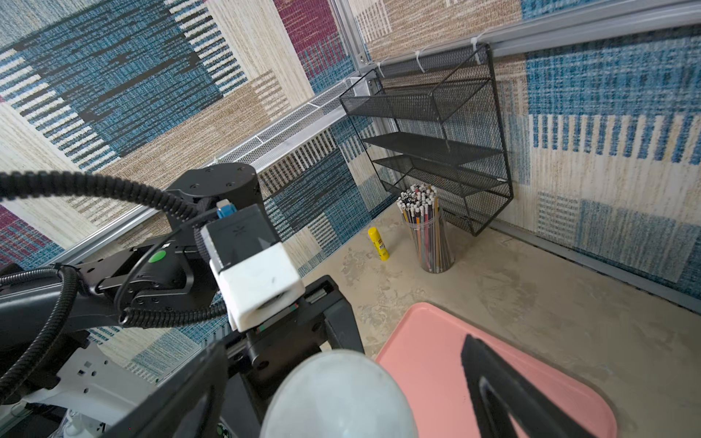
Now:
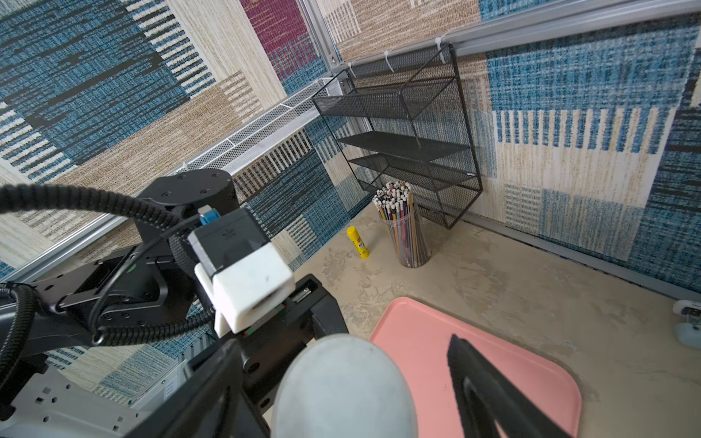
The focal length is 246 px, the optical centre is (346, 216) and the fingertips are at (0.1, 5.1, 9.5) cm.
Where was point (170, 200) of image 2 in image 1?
[197, 192]
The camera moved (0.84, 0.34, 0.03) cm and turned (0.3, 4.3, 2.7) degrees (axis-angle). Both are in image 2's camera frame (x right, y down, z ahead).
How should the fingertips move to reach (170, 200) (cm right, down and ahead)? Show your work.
Same point in image 1: (197, 192)
Lens distortion: small
Without the rotation = (197, 192) rotated by (-0.3, -4.3, -2.7) degrees = (170, 200)
Shift in x = 170 - 170 = 0 px, too small to triangulate
Depth by eye ≈ 17.9 cm
Right of the camera = (x - centre x) × depth / focal length = (170 - 346) × 17.9 / 246 = -12.8 cm
Down from the camera = (y - centre y) × depth / focal length = (200 - 216) × 17.9 / 246 = -1.2 cm
Offset = (right, down, depth) - fingertips = (-12.8, -1.2, 17.9) - (0.1, 5.1, 9.5) = (-12.9, -6.3, 8.4) cm
Is that point where the fingertips would close? no
